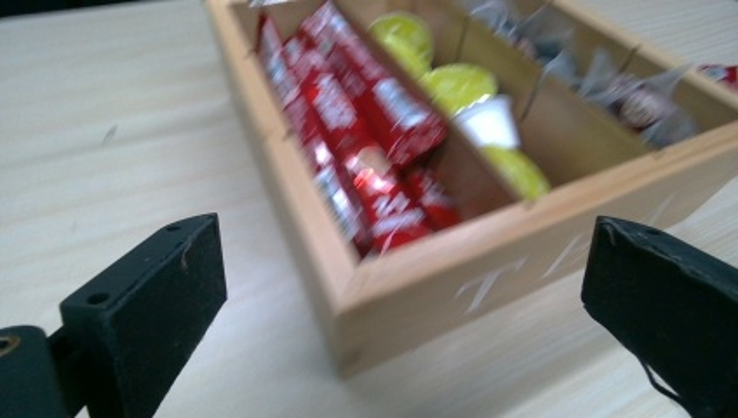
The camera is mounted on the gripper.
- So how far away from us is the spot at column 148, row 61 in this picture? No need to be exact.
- Roughly 33 cm.
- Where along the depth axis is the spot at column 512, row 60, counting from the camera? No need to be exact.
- 22 cm or so.
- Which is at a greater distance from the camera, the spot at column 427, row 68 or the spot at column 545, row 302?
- It would be the spot at column 427, row 68.
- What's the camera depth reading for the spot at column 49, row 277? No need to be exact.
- Maybe 19 cm.
